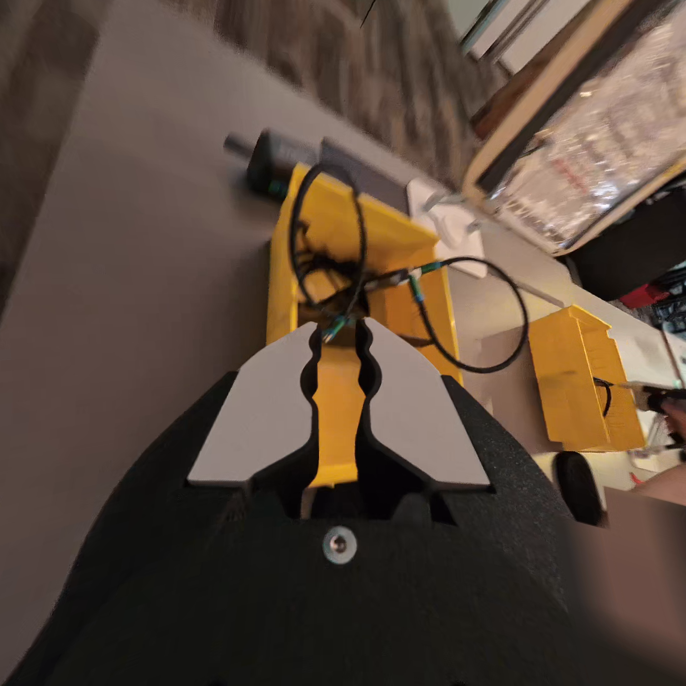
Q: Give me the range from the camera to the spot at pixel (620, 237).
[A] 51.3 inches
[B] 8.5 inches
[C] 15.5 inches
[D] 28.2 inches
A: A
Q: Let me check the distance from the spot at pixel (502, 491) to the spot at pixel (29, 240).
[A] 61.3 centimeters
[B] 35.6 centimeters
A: B
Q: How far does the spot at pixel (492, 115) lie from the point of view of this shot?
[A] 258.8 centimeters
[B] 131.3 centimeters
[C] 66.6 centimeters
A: A
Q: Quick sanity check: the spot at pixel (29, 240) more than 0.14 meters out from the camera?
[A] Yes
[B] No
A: A
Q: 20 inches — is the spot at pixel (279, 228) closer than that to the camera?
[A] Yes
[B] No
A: A
